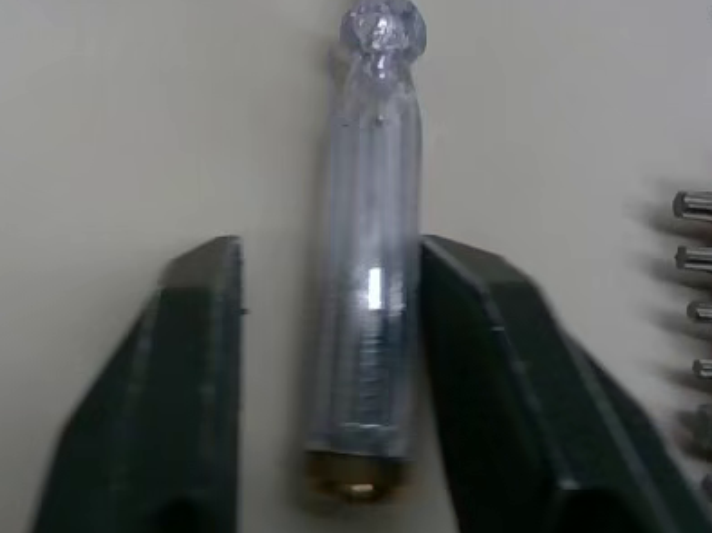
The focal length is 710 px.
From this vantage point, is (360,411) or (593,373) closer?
(593,373)

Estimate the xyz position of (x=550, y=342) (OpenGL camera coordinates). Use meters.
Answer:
(0.019, -0.007, -0.071)

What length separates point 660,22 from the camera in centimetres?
11.9

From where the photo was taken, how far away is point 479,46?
0.369 ft

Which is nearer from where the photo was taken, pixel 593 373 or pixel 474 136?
pixel 593 373

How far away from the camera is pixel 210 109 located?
0.106 meters

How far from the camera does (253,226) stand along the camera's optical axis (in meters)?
0.102

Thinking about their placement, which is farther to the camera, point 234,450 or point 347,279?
point 347,279

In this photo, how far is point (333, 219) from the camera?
98 mm

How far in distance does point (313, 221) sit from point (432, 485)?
39 mm

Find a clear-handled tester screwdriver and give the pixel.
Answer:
(371, 282)

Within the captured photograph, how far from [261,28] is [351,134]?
0.084 feet

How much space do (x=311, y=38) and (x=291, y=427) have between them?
59mm

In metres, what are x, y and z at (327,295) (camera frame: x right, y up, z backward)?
(-0.004, -0.004, -0.095)

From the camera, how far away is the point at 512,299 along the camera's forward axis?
76 mm

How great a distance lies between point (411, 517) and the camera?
0.301ft

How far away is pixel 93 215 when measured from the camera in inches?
3.97
